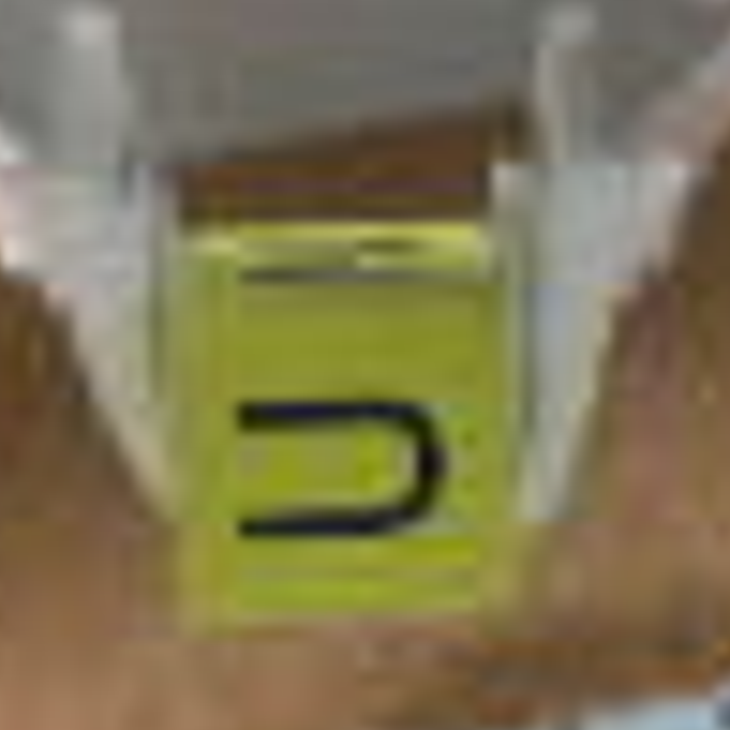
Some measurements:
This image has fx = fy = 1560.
How far does the camera sit from the spot at pixel <513, 633>? Measure in m. A rough figure will do.
0.23 metres
How far from the camera would you say the spot at pixel <230, 350> is? Measure in m. A rough figure will do.
0.17 metres
Looking at this photo, would you say the spot at pixel <22, 528> is nearer to the camera than the spot at pixel <245, 22>? Answer yes or no.
yes
How far away from the viewer does the spot at pixel <707, 350> sit? Measure in m. A rough figure will do.
0.31 metres
How far away does the spot at pixel <394, 454> sit from the point where this was shot? Measure in m. A rough figure will do.
0.17 metres
What distance separates the spot at pixel <528, 633> from the camera? Measure in m. A rough figure will do.
0.23 metres
